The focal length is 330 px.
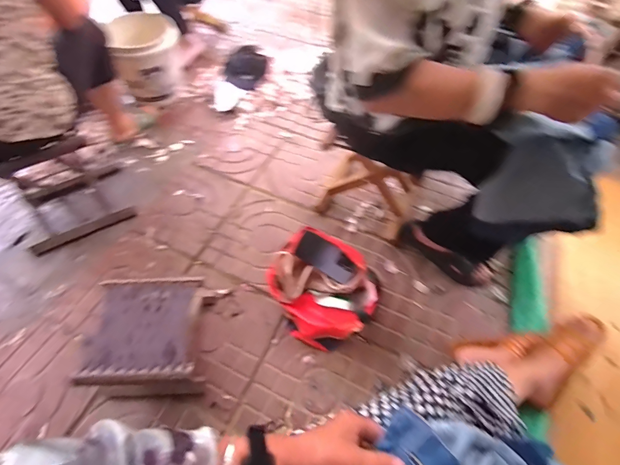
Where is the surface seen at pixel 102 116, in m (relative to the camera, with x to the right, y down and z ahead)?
(-0.858, -0.482, 1.295)

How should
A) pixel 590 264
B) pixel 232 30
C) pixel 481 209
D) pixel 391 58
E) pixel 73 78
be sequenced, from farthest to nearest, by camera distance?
pixel 232 30, pixel 590 264, pixel 73 78, pixel 481 209, pixel 391 58

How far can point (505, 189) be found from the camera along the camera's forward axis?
64.4 centimetres

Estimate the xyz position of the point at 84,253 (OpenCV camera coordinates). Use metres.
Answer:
(-0.695, 0.062, 0.978)

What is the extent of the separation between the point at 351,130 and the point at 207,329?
64.1 centimetres

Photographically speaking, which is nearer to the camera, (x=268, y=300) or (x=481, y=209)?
(x=481, y=209)

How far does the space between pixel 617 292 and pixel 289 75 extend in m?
1.414

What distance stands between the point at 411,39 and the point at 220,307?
765mm

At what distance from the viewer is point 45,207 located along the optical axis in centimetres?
105.9

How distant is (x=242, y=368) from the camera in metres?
0.839

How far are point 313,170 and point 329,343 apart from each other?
600mm

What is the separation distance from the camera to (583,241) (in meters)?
1.157

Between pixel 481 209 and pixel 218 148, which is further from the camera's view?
pixel 218 148

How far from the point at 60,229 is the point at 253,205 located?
2.061 ft

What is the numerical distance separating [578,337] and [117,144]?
4.985 ft

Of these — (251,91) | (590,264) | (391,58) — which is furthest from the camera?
(251,91)

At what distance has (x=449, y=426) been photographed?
469 millimetres

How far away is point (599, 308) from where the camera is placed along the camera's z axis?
107.0 cm

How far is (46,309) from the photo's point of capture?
88.2 cm

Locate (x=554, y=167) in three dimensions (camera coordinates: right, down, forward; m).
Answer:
(0.413, -0.111, 0.568)

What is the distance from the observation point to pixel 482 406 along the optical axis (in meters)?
0.566

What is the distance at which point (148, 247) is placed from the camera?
992 millimetres

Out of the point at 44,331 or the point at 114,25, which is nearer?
the point at 44,331
